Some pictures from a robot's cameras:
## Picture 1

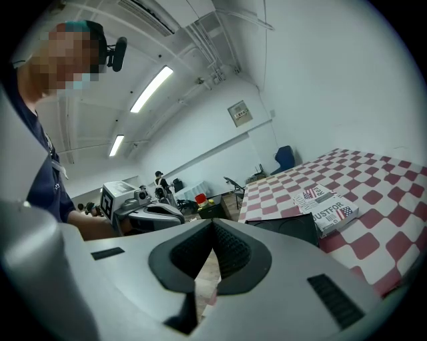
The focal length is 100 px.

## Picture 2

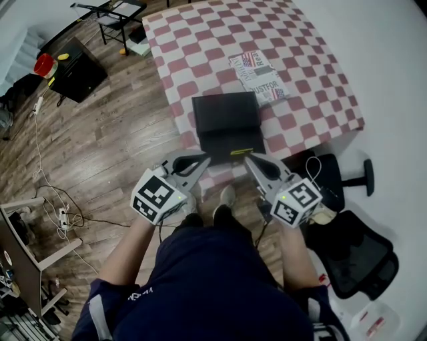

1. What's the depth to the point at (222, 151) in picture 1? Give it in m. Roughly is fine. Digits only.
2.7
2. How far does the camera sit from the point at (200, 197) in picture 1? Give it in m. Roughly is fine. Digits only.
1.7
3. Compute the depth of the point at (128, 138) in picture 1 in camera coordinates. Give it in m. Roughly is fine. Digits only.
3.0
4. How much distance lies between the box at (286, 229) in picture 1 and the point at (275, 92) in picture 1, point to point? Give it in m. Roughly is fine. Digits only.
2.0
